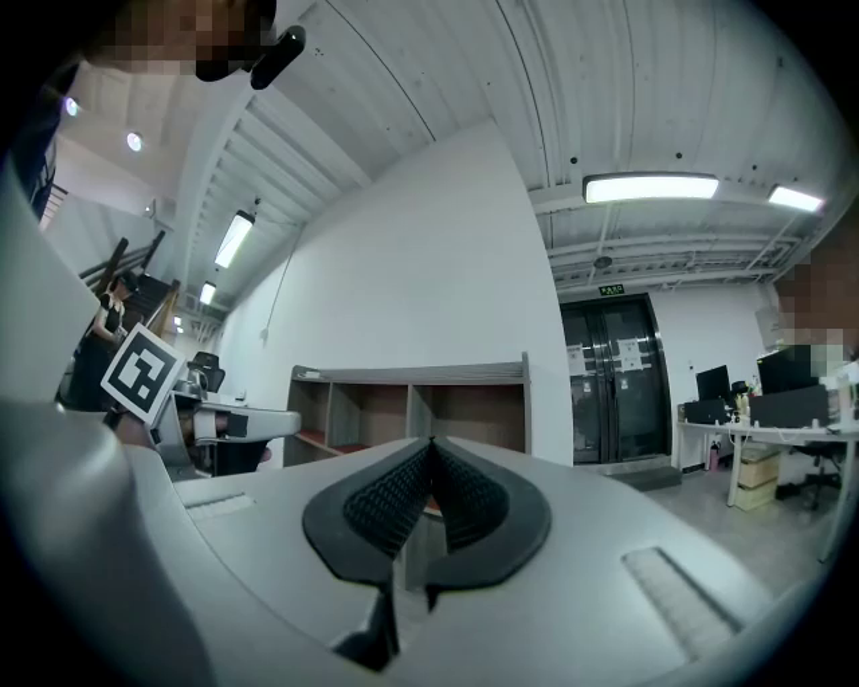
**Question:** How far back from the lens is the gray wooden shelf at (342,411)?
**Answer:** 607 mm.

